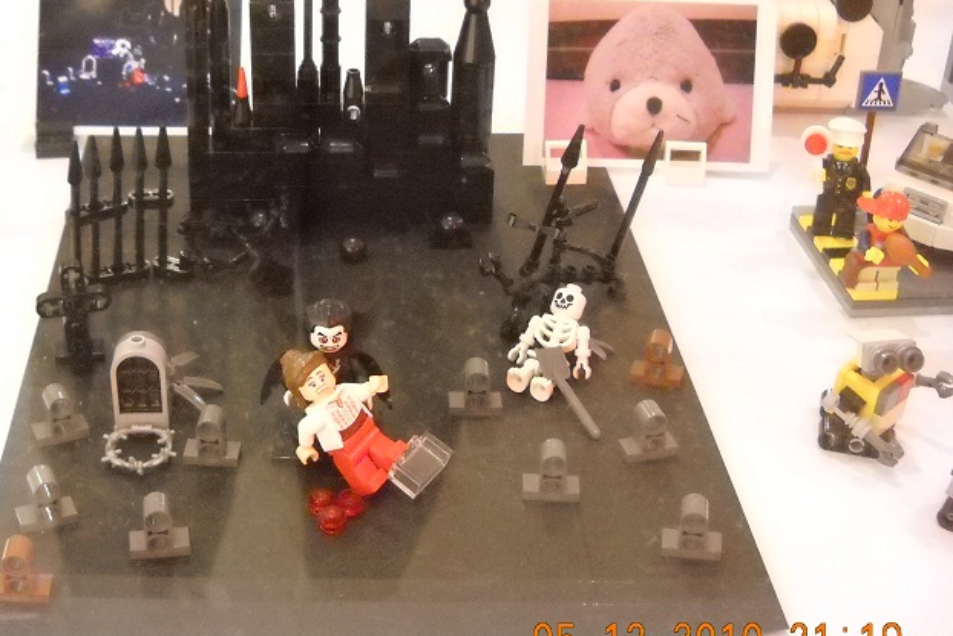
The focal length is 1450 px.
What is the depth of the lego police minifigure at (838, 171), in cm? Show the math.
Endpoints: (839, 117), (847, 239)
Real size ≈ 4.4 cm
Size in the image = √((847 - 839)² + (239 - 117)²) = 122 px
Depth = focal length · real size / size in the image = 1450 · 4.4 / 122 = 52.3 cm
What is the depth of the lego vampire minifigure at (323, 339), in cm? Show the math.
Endpoints: (259, 401), (385, 374)
Real size ≈ 3.7 cm
Size in the image = √((385 - 259)² + (401 - 374)²) = 129 px
Depth = focal length · real size / size in the image = 1450 · 3.7 / 129 = 41.6 cm
